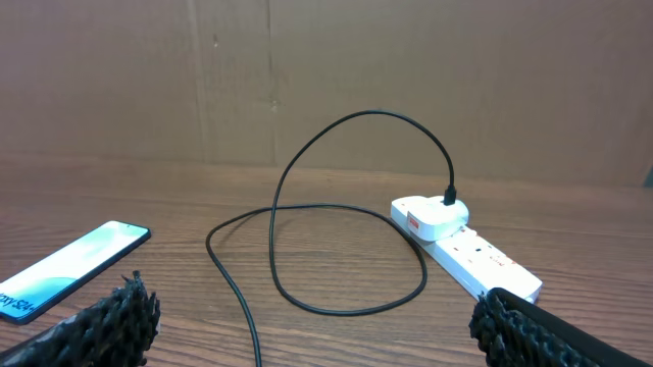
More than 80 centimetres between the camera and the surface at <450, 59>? no
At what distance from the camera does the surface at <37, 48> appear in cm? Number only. 62.1
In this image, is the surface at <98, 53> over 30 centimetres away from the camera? yes
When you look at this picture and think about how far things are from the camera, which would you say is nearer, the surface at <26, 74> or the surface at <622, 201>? surface at <622, 201>
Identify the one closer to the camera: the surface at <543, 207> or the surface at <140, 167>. surface at <543, 207>
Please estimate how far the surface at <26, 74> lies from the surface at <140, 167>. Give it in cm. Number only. 29.2
